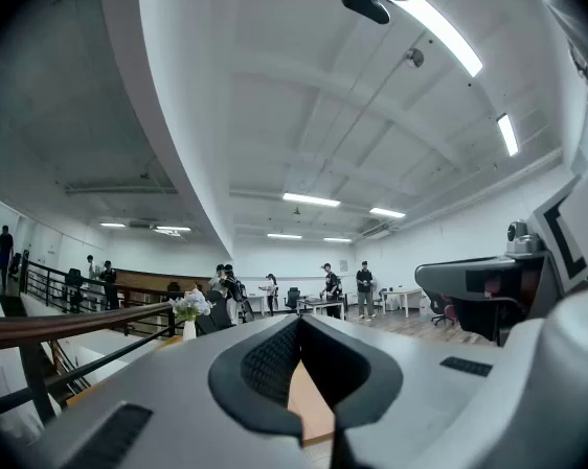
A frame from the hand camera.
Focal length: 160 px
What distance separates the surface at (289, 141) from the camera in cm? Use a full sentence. The surface at (289, 141) appears at a camera distance of 275 cm.
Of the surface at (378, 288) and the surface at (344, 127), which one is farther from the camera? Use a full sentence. Looking at the surface at (344, 127) and the surface at (378, 288), the one further back is the surface at (378, 288).
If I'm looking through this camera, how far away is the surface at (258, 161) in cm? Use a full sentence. By my estimate, the surface at (258, 161) is 313 cm from the camera.
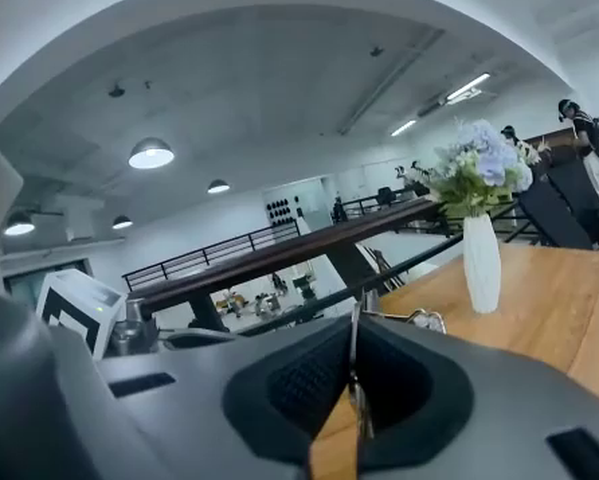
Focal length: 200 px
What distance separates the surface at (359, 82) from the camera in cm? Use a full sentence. The surface at (359, 82) appears at a camera distance of 336 cm.
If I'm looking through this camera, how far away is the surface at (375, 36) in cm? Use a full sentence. By my estimate, the surface at (375, 36) is 206 cm from the camera.
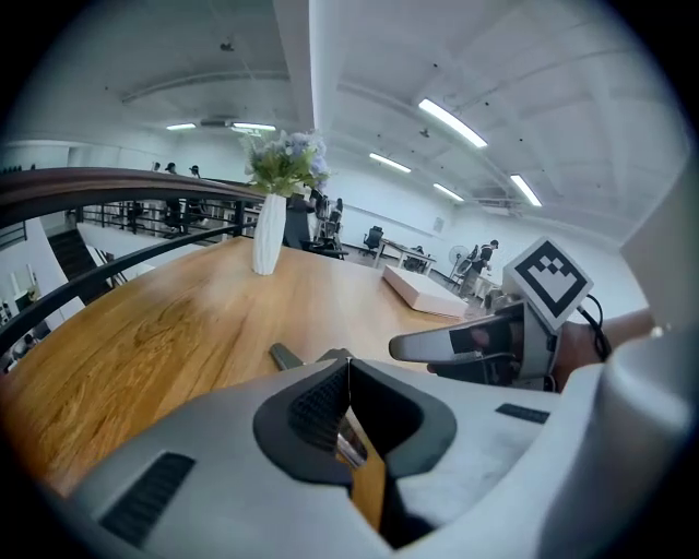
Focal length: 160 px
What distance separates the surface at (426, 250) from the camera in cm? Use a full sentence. The surface at (426, 250) appears at a camera distance of 625 cm.
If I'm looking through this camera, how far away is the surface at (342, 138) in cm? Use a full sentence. By my estimate, the surface at (342, 138) is 384 cm from the camera.
